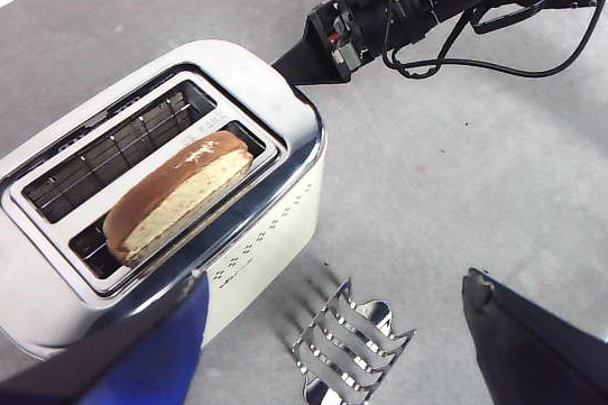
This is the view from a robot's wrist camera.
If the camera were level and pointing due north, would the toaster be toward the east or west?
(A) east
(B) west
(B) west
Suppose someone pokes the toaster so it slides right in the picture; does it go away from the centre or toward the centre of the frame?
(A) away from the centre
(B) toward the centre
(B) toward the centre
